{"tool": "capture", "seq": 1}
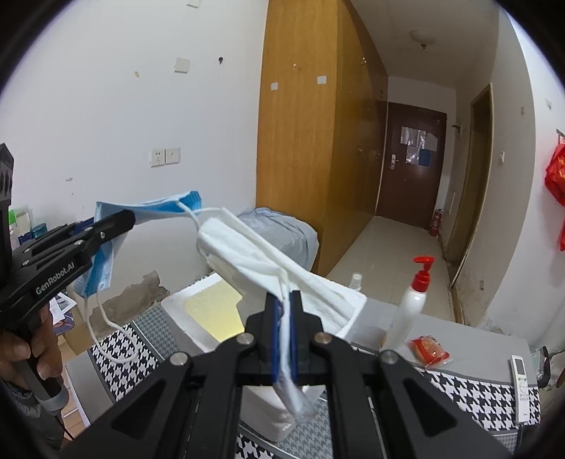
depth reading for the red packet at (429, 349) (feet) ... 1
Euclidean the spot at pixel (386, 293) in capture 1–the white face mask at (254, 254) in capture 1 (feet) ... 6
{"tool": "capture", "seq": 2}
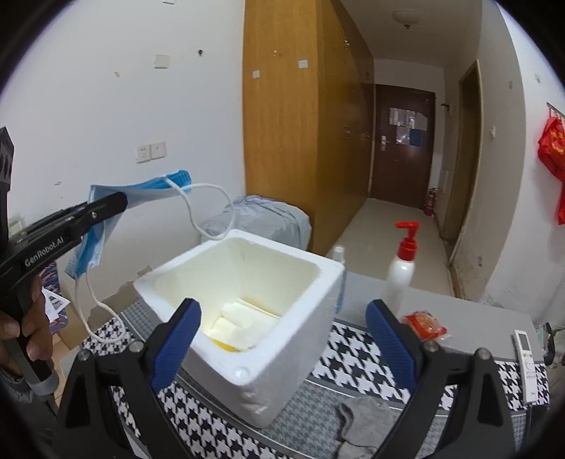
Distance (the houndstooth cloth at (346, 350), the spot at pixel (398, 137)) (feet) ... 12
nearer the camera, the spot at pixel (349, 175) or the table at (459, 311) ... table at (459, 311)
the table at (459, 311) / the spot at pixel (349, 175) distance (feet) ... 7
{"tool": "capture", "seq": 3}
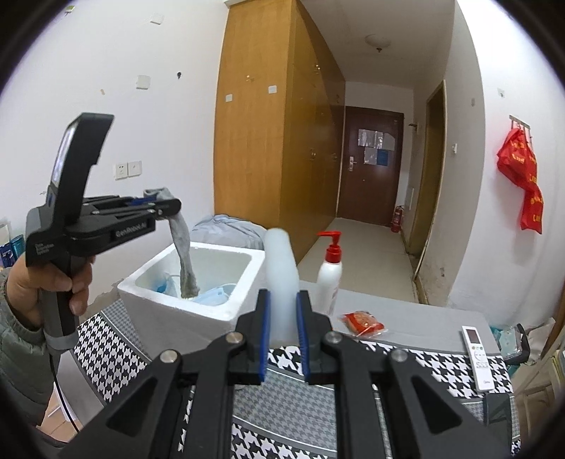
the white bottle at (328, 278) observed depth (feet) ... 1
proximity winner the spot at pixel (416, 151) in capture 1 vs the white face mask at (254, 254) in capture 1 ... white face mask at (254, 254) in capture 1
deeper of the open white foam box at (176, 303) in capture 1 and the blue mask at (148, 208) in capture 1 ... open white foam box
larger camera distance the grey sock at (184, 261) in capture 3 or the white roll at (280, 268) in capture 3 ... grey sock
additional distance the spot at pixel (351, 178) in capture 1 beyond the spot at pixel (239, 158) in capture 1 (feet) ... 1
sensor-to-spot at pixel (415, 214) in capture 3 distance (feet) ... 8
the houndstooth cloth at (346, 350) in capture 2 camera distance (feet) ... 1
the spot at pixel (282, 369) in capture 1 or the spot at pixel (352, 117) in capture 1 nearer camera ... spot at pixel (282, 369) in capture 1
